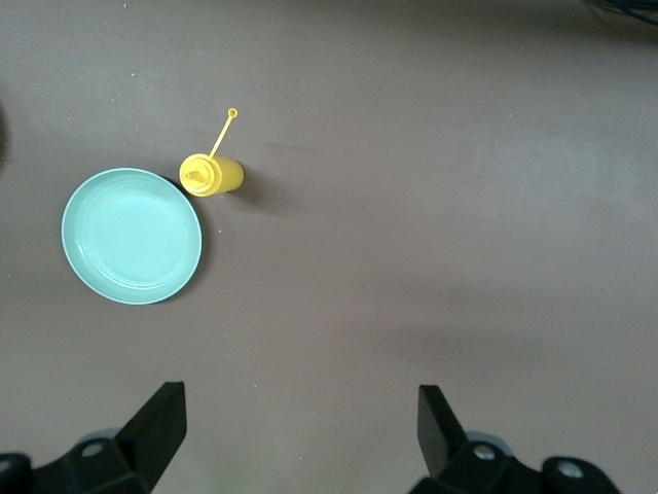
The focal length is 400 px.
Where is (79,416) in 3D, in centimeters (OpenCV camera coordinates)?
(-41.0, 27.3, 64.1)

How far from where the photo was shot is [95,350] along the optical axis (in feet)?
2.044

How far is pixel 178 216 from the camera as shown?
0.583 m

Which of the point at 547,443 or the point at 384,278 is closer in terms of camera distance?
the point at 384,278

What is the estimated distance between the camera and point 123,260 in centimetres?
59.1

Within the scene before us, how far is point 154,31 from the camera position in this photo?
54.5 cm

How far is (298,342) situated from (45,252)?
1.332 ft

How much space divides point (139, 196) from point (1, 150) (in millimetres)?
205

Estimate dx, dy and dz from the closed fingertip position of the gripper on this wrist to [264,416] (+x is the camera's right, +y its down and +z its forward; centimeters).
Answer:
(-9.9, 21.6, 48.8)

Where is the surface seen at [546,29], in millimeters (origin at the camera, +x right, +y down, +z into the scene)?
(307, -313, 562)

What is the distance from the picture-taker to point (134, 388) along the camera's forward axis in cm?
63.6

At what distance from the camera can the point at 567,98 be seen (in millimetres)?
580

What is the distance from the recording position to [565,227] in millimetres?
615

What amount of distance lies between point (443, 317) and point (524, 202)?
21.7 cm

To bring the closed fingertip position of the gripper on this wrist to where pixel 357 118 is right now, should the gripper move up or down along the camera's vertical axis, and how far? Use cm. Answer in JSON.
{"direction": "up", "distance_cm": 24.7}

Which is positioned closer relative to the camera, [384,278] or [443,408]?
[443,408]

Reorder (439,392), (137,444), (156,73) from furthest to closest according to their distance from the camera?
(156,73) → (439,392) → (137,444)

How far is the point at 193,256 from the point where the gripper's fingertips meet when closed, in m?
0.469

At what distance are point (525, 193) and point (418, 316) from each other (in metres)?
0.249

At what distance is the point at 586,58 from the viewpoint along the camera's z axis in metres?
0.571

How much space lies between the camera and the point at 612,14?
56.3 centimetres

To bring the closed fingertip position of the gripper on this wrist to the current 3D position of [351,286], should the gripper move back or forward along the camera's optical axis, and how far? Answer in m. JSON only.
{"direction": "forward", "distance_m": 0.454}

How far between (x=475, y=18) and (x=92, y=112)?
56.0 centimetres

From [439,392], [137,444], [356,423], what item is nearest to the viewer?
[137,444]

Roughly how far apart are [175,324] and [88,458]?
1.814 ft

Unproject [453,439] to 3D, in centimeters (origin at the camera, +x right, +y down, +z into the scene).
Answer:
(3.5, 5.5, 11.4)
